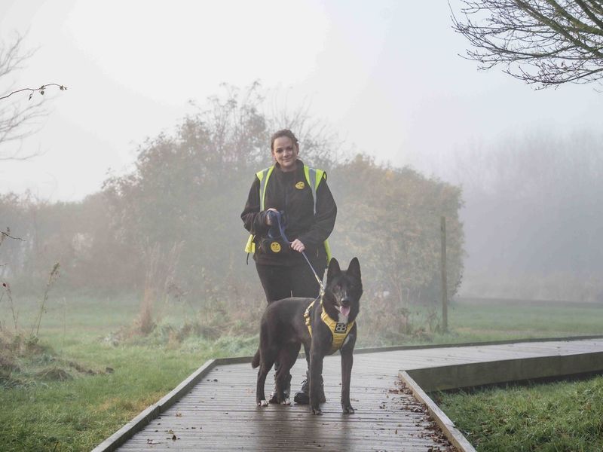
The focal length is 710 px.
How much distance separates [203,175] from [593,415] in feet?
55.7

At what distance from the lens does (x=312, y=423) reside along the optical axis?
14.9 feet

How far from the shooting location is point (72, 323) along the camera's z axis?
709 inches

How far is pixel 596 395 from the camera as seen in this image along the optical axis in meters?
6.23

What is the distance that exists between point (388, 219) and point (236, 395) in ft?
54.3

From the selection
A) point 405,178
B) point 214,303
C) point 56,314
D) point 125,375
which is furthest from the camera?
point 405,178

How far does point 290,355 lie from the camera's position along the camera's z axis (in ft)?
16.9

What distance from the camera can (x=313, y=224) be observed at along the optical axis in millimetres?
5164

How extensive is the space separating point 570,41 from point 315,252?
2352 mm

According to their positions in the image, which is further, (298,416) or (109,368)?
(109,368)

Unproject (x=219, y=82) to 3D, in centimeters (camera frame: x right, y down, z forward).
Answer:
(-253, -444, 2202)

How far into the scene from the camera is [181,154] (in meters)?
21.5

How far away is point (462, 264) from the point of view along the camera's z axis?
2511 centimetres

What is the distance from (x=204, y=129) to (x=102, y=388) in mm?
14968

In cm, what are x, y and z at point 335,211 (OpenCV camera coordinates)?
(25, -11, 528)

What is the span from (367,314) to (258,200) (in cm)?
869

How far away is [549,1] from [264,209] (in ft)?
8.16

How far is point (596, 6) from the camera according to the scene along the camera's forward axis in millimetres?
4750

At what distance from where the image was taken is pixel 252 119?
21.5 metres

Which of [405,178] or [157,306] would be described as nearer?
[157,306]

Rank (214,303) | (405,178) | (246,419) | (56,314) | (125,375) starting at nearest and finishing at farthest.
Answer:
(246,419)
(125,375)
(214,303)
(56,314)
(405,178)

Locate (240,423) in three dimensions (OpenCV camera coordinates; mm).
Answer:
(-390, 1272, 4574)

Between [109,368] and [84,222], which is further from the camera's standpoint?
[84,222]
